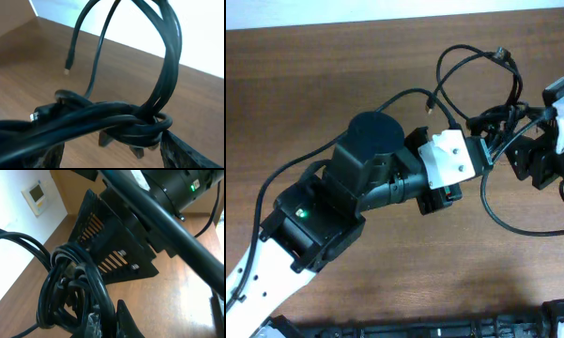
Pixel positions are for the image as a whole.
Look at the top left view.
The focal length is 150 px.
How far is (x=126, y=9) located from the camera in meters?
0.582

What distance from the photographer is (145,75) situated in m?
0.576

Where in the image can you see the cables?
(104, 116)

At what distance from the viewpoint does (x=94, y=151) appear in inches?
16.37

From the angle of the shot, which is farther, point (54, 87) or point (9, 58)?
point (9, 58)

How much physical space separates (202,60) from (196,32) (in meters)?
0.108

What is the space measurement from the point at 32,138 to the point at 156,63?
1.960ft

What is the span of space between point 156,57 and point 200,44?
172 millimetres

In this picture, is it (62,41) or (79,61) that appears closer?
(79,61)

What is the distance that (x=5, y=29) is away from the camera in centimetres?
85.9

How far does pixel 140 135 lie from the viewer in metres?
0.093

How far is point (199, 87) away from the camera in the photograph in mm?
519

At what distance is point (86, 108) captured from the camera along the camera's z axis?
87 mm

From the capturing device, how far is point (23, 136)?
66 millimetres

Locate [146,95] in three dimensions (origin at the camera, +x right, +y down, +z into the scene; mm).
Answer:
(118, 39, 519)

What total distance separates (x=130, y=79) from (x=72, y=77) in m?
0.229

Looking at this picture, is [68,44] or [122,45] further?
[68,44]

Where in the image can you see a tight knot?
[149,126]

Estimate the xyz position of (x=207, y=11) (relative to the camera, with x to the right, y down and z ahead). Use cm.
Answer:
(27.7, -21.0, 43.1)
